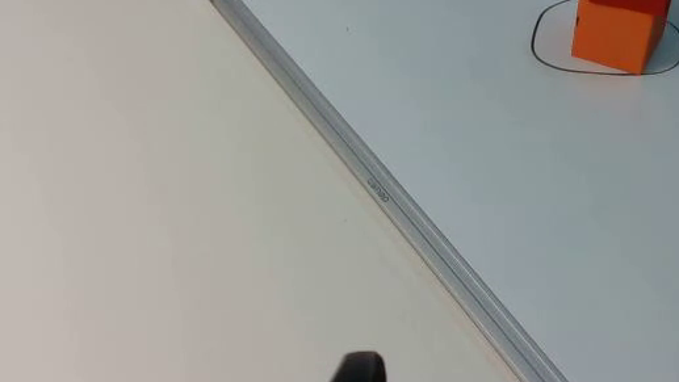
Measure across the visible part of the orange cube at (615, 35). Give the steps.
Physical size ≈ 5.5 cm
Opposite edges: (576, 19), (653, 51)
Apparent size = √((653 − 576)² + (51 − 19)²) = 83 px
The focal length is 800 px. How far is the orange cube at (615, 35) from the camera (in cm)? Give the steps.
Distance = focal length × physical size / apparent size = 800 × 5.5 / 83 = 53.0 cm
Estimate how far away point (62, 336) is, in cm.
44.8
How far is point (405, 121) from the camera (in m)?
0.54
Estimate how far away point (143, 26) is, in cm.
62.2
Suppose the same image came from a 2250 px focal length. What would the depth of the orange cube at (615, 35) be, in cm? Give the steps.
Distance = focal length × physical size / apparent size = 2250 × 5.5 / 83 = 149.1 cm
